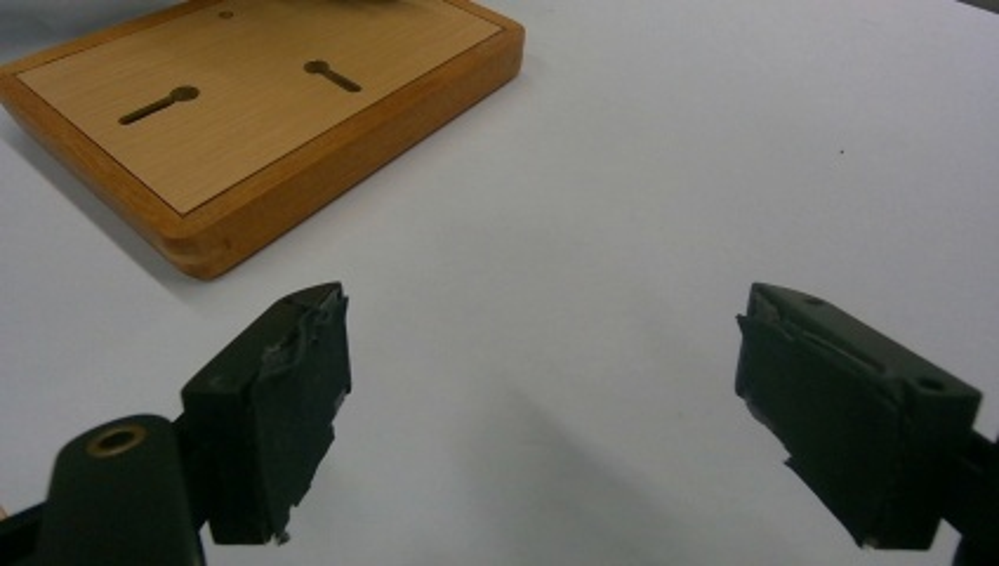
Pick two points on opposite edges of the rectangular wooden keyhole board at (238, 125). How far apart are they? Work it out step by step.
True size ≈ 17.1 cm
Opposite edges: (87, 179), (520, 27)
Size in the image = √((520 − 87)² + (179 − 27)²) = 459 px
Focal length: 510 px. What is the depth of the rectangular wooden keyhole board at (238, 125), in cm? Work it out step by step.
Distance from the camera = focal length × true size / size in the image = 510 × 17.1 / 459 = 19.0 cm
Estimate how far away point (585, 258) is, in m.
0.18
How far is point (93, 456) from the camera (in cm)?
5.8
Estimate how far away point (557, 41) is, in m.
0.26
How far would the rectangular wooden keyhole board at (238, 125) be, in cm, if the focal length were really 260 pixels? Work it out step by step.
Distance from the camera = focal length × true size / size in the image = 260 × 17.1 / 459 = 9.7 cm
